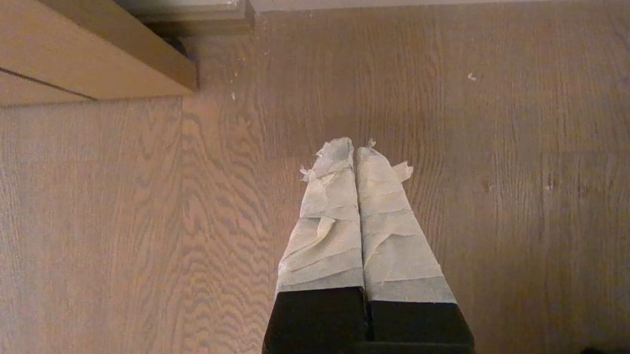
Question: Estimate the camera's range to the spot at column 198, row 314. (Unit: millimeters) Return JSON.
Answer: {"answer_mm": 590}

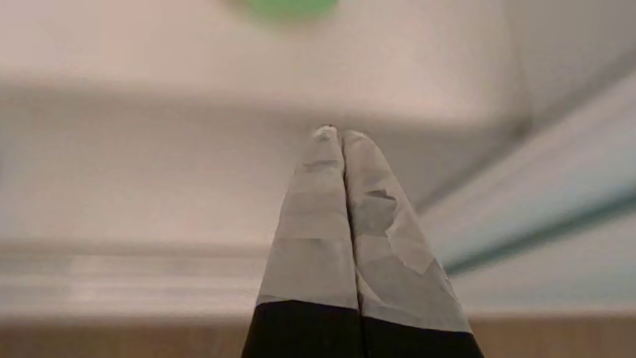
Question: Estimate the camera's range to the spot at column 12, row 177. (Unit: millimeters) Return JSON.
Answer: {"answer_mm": 702}

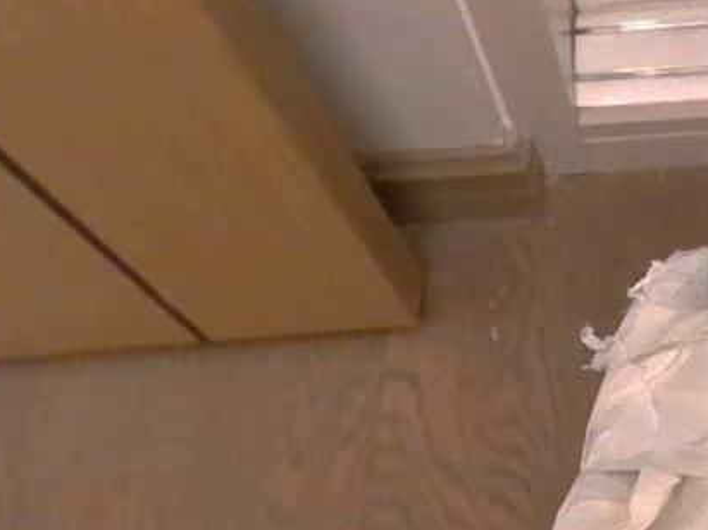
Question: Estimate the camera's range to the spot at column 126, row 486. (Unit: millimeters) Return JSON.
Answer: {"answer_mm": 805}

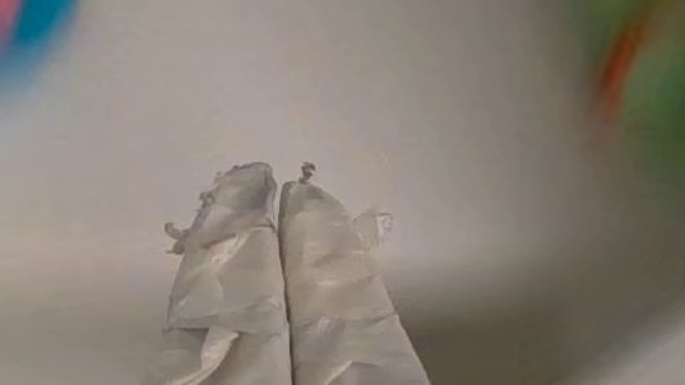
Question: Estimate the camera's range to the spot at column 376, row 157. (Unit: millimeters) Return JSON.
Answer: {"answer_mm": 486}

